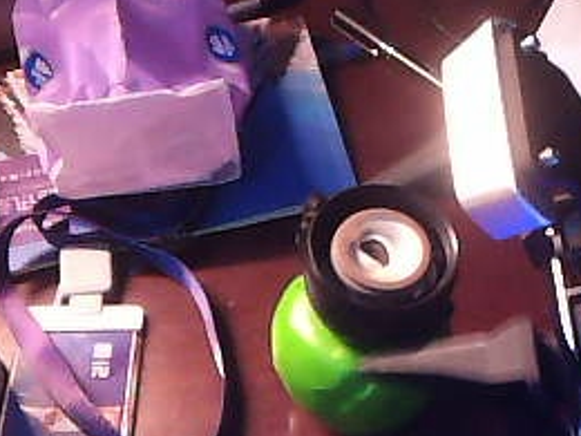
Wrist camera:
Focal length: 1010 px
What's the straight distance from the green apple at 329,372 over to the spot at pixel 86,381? 141 mm
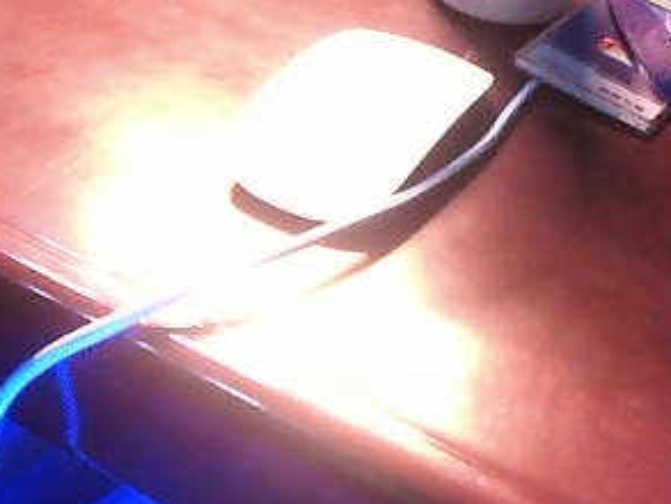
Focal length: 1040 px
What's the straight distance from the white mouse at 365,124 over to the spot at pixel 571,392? 111 mm
